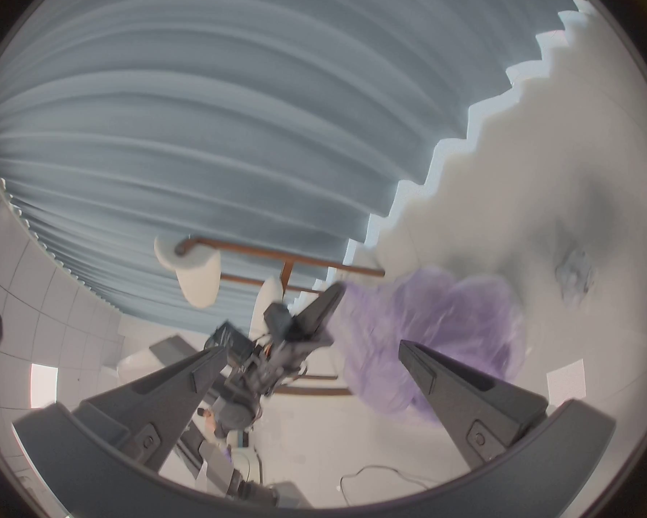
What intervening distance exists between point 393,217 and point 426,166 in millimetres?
250

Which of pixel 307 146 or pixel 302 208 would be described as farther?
pixel 302 208

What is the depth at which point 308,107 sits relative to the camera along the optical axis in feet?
1.260

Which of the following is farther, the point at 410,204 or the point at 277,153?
the point at 410,204

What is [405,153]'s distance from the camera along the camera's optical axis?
0.535 m

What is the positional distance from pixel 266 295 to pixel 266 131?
19.02 inches

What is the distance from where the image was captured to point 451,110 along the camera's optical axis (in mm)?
397

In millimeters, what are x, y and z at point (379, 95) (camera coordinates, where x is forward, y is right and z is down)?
(405, 159, -447)

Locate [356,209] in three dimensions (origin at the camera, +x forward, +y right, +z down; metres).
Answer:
(0.802, 0.143, -0.215)

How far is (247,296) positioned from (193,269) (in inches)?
42.83

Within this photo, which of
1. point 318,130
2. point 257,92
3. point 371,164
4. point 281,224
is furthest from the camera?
point 281,224

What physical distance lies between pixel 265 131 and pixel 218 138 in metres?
0.135

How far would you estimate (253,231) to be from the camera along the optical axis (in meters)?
0.804

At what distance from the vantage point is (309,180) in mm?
575

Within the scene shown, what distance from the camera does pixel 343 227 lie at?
0.822 metres

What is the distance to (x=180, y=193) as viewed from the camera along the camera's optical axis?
1.991 feet

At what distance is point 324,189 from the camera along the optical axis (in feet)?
1.989

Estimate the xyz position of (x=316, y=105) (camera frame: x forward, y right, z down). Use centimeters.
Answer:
(38.9, -1.4, -38.1)

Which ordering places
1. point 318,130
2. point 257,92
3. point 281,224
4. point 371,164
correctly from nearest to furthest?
point 257,92 < point 318,130 < point 371,164 < point 281,224

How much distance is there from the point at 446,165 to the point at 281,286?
2.286ft

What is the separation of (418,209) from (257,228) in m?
0.668

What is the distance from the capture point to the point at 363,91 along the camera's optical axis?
398mm
